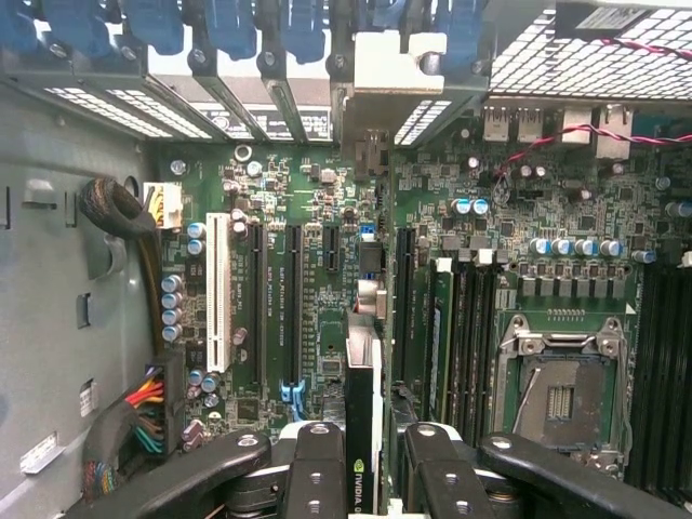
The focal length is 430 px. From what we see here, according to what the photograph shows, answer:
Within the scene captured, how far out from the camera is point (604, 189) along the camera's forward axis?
23.8cm

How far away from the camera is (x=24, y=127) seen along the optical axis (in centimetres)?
14.2

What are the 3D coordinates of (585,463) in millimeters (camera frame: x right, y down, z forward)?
(143, 118, 250)

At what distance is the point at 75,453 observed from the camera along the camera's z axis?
0.17 m

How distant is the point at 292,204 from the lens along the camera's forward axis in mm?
236

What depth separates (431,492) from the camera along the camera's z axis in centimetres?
7.8

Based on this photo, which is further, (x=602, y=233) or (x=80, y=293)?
(x=602, y=233)

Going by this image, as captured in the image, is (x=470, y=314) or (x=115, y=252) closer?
(x=115, y=252)

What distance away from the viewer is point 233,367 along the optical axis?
243mm

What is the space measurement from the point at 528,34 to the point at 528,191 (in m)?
0.11

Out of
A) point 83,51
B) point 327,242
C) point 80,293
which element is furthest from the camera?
point 327,242

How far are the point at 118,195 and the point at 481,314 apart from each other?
7.70 inches

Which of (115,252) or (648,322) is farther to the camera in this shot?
(648,322)

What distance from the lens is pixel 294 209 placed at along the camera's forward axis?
237mm

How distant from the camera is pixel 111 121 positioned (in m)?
0.18

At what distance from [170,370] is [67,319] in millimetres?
67

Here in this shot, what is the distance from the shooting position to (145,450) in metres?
0.22

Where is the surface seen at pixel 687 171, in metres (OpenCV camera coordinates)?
(0.193, -0.053, 0.238)

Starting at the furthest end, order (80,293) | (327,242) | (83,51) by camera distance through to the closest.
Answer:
1. (327,242)
2. (80,293)
3. (83,51)

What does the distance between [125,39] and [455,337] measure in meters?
0.20

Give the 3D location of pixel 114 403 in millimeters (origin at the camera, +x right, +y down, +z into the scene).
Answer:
(-106, 64, 194)

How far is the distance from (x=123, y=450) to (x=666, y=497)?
301 millimetres

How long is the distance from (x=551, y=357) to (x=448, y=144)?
136mm
